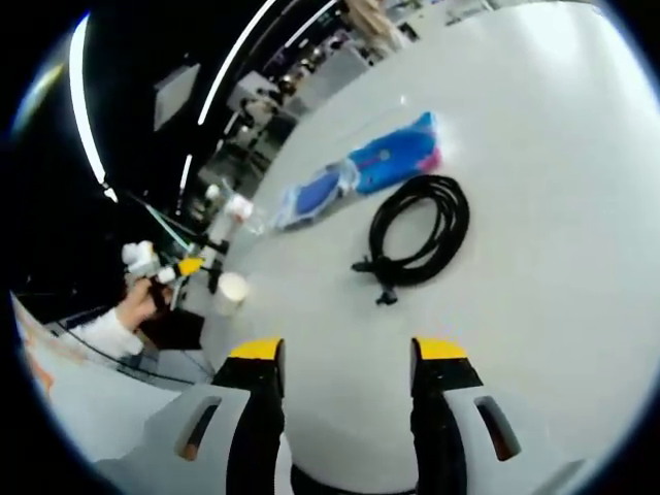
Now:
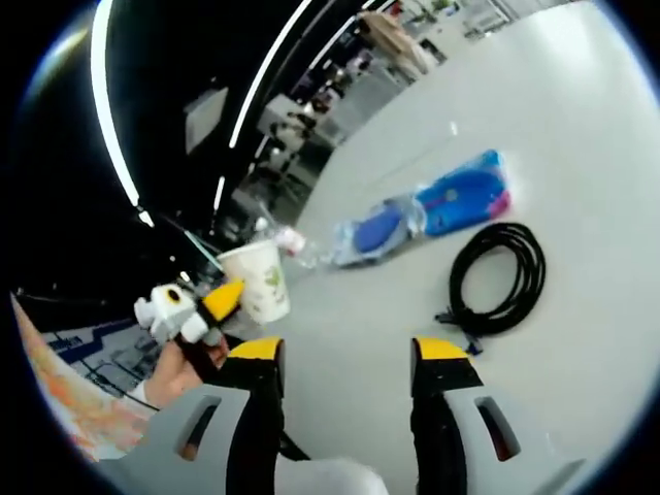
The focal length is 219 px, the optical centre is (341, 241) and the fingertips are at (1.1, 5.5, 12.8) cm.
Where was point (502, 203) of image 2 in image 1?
[432, 160]
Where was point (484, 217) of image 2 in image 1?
[412, 172]
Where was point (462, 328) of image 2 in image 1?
[377, 276]
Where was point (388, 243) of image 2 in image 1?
[323, 203]
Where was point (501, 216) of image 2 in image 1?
[429, 170]
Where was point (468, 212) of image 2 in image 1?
[397, 169]
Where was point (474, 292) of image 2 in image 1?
[394, 241]
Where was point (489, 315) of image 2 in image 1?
[405, 262]
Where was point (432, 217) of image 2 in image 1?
[364, 175]
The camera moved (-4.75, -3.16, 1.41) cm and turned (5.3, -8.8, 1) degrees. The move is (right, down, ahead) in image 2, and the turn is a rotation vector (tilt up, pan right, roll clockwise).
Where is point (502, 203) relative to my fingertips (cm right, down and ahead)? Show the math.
Match in image 1: (432, 160)
Lens distortion: too large to triangulate
Depth: about 19.0 cm
Right of the camera: about 17.7 cm
Down from the camera: about -4.2 cm
From the fingertips = (right, down, depth) - fingertips = (17.7, -4.2, 19.0) - (1.1, 5.5, 12.8) = (16.6, -9.7, 6.2) cm
Between the fingers? no
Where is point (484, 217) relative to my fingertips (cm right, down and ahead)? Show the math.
Match in image 1: (412, 172)
Lens distortion: too large to triangulate
Depth: about 21.0 cm
Right of the camera: about 16.2 cm
Down from the camera: about -2.8 cm
From the fingertips = (right, down, depth) - fingertips = (16.2, -2.8, 21.0) - (1.1, 5.5, 12.8) = (15.1, -8.3, 8.2) cm
Between the fingers? no
